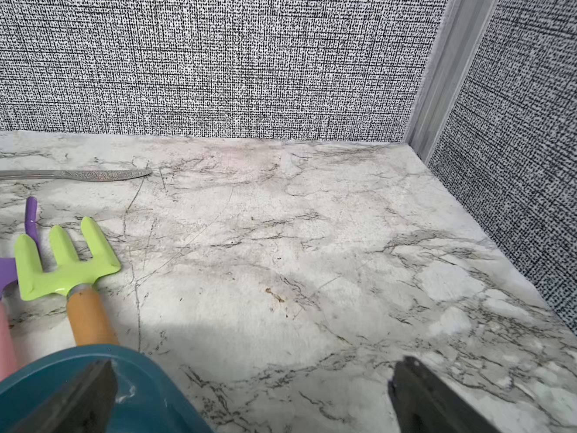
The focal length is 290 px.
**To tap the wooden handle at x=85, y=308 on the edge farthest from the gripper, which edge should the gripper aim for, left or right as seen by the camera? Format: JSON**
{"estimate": "left"}

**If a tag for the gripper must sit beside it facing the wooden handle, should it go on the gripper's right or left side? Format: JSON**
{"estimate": "left"}

